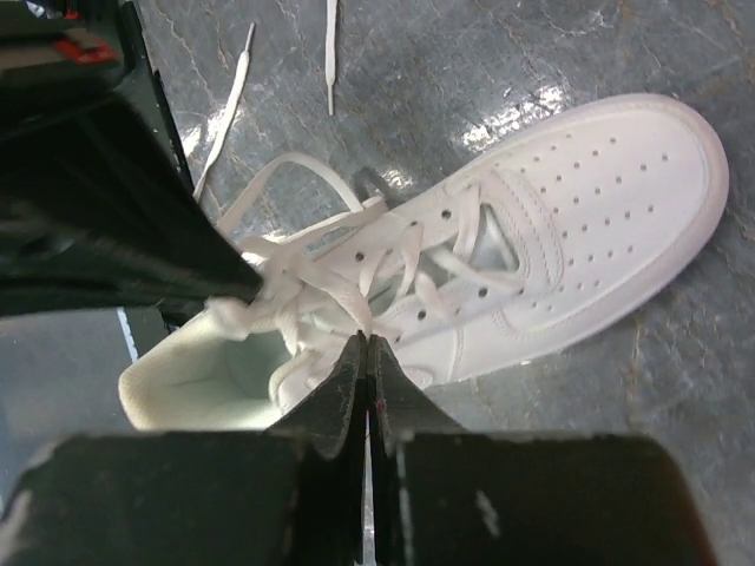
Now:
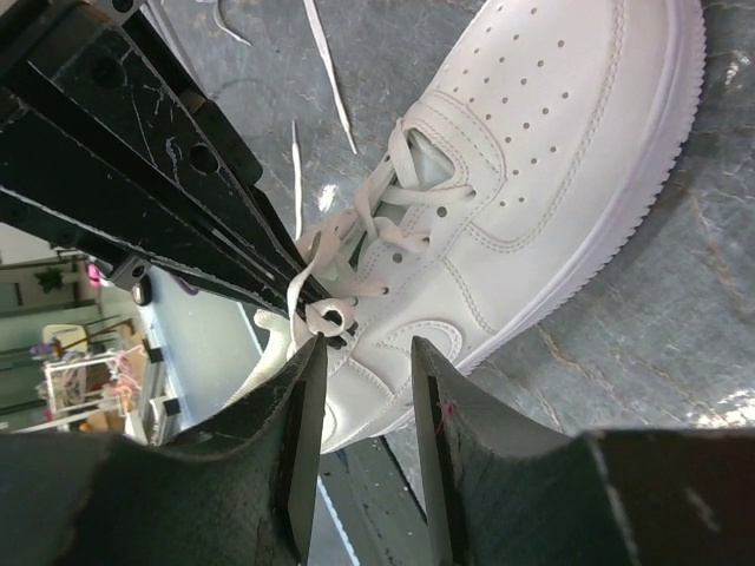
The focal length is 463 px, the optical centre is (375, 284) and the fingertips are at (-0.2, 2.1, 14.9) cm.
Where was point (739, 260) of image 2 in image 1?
[646, 386]
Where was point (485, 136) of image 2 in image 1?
[556, 251]
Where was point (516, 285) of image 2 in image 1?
[496, 358]
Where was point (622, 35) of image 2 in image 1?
[690, 230]
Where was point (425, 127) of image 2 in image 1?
[504, 214]
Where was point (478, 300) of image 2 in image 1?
[463, 362]
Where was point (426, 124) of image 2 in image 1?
[507, 211]
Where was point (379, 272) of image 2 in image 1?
[399, 323]
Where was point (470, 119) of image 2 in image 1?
[549, 229]
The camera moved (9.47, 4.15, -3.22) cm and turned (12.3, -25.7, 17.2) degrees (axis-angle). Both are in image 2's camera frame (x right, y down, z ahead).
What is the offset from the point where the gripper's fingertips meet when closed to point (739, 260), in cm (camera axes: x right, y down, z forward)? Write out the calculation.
In image 1: (646, 386)
Lens distortion: small
Without the rotation = (646, 386) rotated by (-12.3, 25.7, -17.2) degrees = (1166, 401)
Shift in x = 1166 - 739 = 427 px
Pixels from centre = 1166 - 375 = 791 px
Depth = (focal length * move right - pixels from centre * move ahead) / shift = (463 * 9.47 - 791 * (-3.22)) / 427 = (4384.61 - (-2547.02)) / 427 = 6931.63 / 427 = 16.2 cm
Right of the camera ≈ 12.9 cm
Down from the camera ≈ -0.9 cm
From the fingertips = (right, down, depth) - fingertips = (12.9, -0.9, 16.2) - (-0.2, 2.1, 14.9) = (13.1, -3.0, 1.3) cm
Between the fingers? no
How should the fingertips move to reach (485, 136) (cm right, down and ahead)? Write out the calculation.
In image 1: (556, 251)
Lens distortion: small
Without the rotation = (556, 251) rotated by (-12.3, 25.7, -17.2) degrees = (856, 248)
Shift in x = 856 - 485 = 371 px
Pixels from centre = 856 - 375 = 481 px
Depth = (focal length * move right - pixels from centre * move ahead) / shift = (463 * 9.47 - 481 * (-3.22)) / 371 = (4384.61 - (-1548.82)) / 371 = 5933.43 / 371 = 16.0 cm
Right of the camera = (x - centre x) * depth / focal length = (485 - 375) * 16.0 / 463 = 3.8 cm
Down from the camera = (y - centre y) * depth / focal length = (136 - 284) * 16.0 / 463 = -5.1 cm
From the fingertips = (right, down, depth) - fingertips = (3.8, -5.1, 16.0) - (-0.2, 2.1, 14.9) = (4.0, -7.2, 1.1) cm
Between the fingers? no
